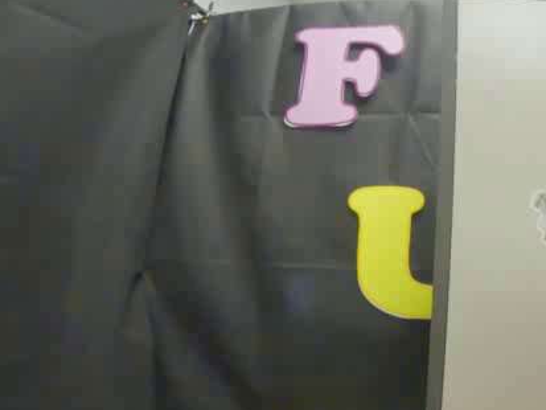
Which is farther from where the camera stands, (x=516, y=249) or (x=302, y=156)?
(x=302, y=156)

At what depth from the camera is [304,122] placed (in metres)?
1.011

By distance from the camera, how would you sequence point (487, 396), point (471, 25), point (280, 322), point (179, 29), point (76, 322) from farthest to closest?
point (179, 29)
point (280, 322)
point (76, 322)
point (471, 25)
point (487, 396)

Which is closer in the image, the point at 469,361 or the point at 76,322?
the point at 469,361

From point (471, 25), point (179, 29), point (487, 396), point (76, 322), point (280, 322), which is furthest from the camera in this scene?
point (179, 29)

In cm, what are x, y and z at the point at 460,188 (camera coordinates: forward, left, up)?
(38.6, -18.4, 2.1)

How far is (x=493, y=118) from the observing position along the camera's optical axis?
381 millimetres

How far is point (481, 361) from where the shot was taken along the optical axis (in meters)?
0.349

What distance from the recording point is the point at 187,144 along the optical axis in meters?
1.024

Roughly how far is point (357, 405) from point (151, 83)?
3.250ft

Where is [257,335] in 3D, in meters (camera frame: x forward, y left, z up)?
(0.907, 0.048, -0.323)

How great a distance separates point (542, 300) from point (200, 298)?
2.445 ft

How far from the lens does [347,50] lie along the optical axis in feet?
3.329

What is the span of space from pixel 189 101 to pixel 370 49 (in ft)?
1.575

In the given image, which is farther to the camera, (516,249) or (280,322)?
(280,322)

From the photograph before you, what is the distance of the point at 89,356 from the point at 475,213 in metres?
0.771

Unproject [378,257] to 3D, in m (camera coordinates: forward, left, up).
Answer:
(0.833, -0.214, -0.121)

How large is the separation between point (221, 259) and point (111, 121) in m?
0.442

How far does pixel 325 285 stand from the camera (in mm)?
882

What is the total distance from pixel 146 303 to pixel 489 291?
2.522ft

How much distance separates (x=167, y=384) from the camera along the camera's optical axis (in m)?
0.907

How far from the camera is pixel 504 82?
0.381 meters

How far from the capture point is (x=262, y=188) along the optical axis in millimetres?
983
